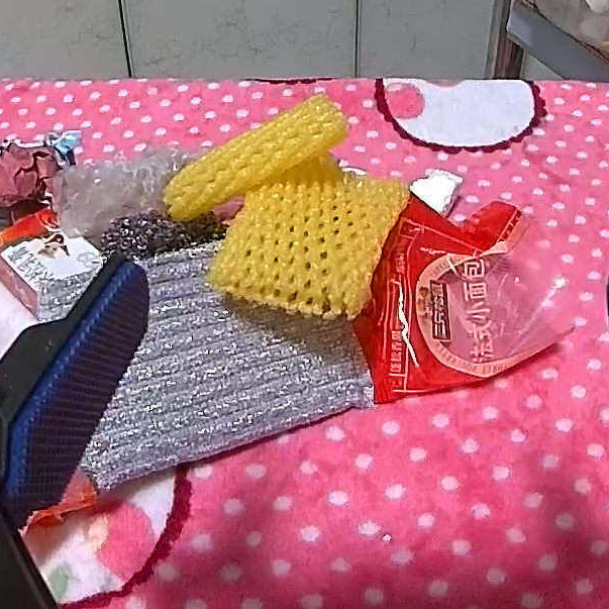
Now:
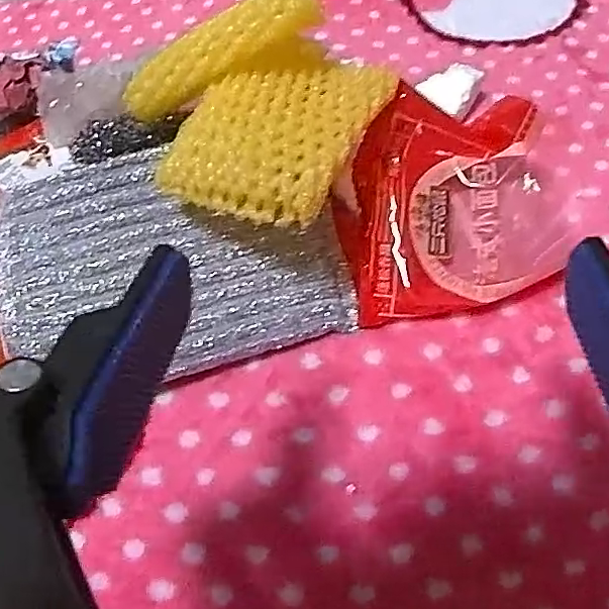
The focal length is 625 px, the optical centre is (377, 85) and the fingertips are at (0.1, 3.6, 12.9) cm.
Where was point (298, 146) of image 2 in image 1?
[339, 250]
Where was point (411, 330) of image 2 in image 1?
[421, 404]
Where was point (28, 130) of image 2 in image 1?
[38, 218]
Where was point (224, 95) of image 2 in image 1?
[265, 203]
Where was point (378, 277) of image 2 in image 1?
[391, 359]
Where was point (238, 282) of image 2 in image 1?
[273, 366]
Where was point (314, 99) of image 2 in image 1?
[343, 208]
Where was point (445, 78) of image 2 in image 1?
[429, 183]
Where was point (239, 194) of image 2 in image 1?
[290, 292]
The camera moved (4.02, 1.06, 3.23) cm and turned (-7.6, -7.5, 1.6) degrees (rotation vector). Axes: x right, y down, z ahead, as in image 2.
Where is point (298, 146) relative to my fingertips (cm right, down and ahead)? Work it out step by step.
In image 1: (339, 250)
Lens distortion: small
Without the rotation = (339, 250) rotated by (7.6, 7.5, -1.6) degrees = (424, 164)
Parallax in x = 424 - 298 = 126 px
Pixels from centre = 424 - 377 = 47 px
Depth = (focal length * move right - pixels from centre * move ahead) / parallax = (625 * 4.02 - 47 * 3.23) / 126 = (2512.5 - 151.81) / 126 = 2360.69 / 126 = 18.7 cm
Right of the camera = (x - centre x) * depth / focal length = (298 - 377) * 18.7 / 625 = -2.4 cm
Down from the camera = (y - centre y) * depth / focal length = (146 - 85) * 18.7 / 625 = 1.8 cm
From the fingertips = (right, down, depth) - fingertips = (-2.4, 1.8, 18.7) - (0.1, 3.6, 12.9) = (-2.5, -1.8, 5.8) cm
Between the fingers? no
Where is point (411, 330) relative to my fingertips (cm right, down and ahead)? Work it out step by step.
In image 1: (421, 404)
Lens distortion: large, but it has little effect on this depth
Without the rotation = (421, 404) rotated by (7.6, 7.5, -1.6) degrees = (507, 308)
Parallax in x = 507 - 411 = 96 px
Pixels from centre = 507 - 377 = 130 px
Depth = (focal length * move right - pixels from centre * move ahead) / parallax = (625 * 4.02 - 130 * 3.23) / 96 = (2512.5 - 419.9) / 96 = 2092.6 / 96 = 21.8 cm
Right of the camera: about 1.3 cm
Down from the camera: about 9.1 cm
From the fingertips = (right, down, depth) - fingertips = (1.3, 9.1, 21.8) - (0.1, 3.6, 12.9) = (1.2, 5.5, 8.9) cm
Between the fingers? no
